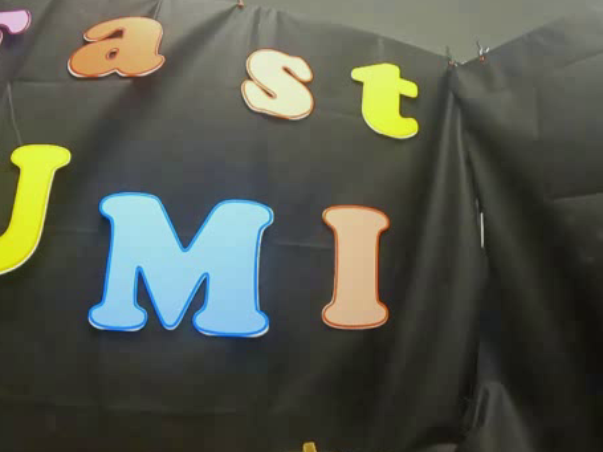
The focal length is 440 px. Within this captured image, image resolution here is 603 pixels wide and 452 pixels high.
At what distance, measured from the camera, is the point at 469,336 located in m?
0.95

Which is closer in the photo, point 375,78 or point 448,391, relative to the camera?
point 448,391

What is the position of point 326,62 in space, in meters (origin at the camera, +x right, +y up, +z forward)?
(0.078, 0.539, 1.138)

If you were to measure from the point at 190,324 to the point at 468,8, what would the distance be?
82.21 inches

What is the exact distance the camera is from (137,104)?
35.53 inches

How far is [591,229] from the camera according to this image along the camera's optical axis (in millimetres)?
717

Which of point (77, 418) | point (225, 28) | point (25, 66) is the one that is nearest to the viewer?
point (77, 418)

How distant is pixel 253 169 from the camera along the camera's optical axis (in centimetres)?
95.8

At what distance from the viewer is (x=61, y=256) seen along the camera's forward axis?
0.75 metres

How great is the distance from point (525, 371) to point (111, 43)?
1343 mm

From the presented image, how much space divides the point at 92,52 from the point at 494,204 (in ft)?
3.65

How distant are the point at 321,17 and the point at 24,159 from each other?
1.04m

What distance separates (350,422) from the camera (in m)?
0.88

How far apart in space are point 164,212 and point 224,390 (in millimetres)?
442

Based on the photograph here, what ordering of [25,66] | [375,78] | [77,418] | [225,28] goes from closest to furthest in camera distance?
[77,418]
[25,66]
[225,28]
[375,78]

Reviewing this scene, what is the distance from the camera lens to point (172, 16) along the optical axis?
102.1 centimetres

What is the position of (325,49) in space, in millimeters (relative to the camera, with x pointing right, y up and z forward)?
(78, 600, 1156)

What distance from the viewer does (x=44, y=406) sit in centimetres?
65.6

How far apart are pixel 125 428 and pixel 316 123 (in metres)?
0.92

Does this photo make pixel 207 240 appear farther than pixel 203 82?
No

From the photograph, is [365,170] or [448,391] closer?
[448,391]

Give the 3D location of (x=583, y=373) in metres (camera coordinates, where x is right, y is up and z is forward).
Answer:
(0.573, -0.301, 0.653)

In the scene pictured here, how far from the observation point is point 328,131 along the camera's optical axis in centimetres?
106.0
